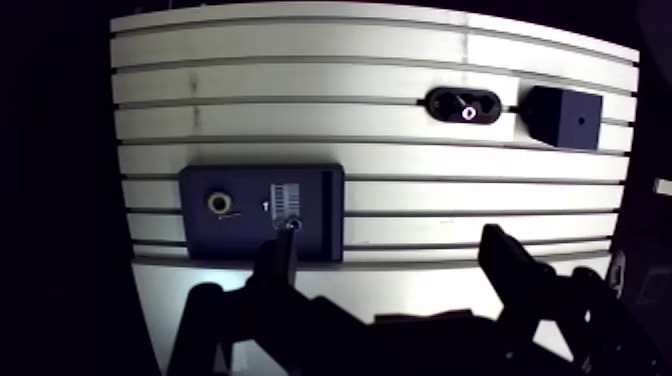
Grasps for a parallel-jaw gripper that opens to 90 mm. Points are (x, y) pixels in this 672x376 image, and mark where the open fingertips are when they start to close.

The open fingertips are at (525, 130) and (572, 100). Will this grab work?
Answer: No

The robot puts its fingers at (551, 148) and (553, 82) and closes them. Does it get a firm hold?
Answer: Yes

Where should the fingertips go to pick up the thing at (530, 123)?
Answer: [[553, 149], [558, 82]]

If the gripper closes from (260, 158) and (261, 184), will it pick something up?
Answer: Yes

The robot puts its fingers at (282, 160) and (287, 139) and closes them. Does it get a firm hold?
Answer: No

